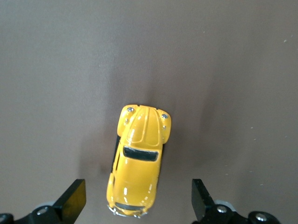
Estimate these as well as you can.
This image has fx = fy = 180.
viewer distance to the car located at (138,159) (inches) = 5.9
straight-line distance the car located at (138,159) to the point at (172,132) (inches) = 1.9
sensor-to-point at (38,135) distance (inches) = 6.8
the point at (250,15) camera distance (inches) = 6.8
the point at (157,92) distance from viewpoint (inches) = 6.9
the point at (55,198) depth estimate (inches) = 7.2
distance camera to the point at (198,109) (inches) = 7.1
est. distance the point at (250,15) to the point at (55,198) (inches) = 10.4
